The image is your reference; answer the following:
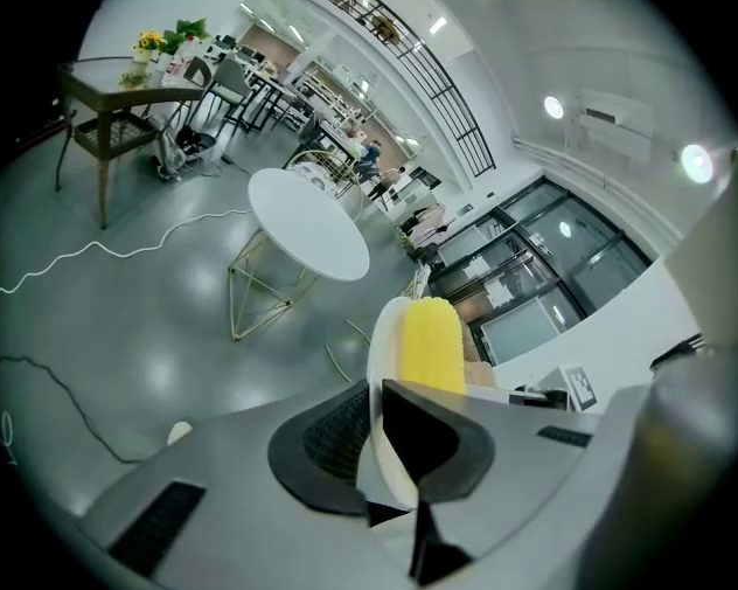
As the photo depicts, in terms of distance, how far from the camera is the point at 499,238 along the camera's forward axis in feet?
11.627

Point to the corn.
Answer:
(427, 346)

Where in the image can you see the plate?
(389,337)

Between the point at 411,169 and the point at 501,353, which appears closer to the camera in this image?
the point at 501,353

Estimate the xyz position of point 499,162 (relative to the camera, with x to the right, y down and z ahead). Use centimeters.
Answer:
(392.2, -402.0, 387.7)

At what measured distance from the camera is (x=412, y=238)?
4661 mm

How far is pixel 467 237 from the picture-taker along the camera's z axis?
13.893ft

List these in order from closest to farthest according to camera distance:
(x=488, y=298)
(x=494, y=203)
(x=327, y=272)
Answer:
(x=327, y=272) < (x=488, y=298) < (x=494, y=203)

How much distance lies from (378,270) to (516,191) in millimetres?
4633

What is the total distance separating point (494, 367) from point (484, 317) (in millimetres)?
1099

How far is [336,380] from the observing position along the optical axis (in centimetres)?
105.0

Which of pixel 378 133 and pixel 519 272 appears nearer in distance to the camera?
pixel 519 272

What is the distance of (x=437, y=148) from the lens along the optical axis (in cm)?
392.9

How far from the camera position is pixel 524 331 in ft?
8.407

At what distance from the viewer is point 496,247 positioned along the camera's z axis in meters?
3.545

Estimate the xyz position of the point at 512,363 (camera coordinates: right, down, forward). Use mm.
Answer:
(2307, 1117, 2286)

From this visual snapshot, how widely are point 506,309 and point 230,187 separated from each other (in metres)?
4.398

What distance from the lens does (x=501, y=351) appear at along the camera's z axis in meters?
2.731

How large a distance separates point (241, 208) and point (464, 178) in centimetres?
569.1
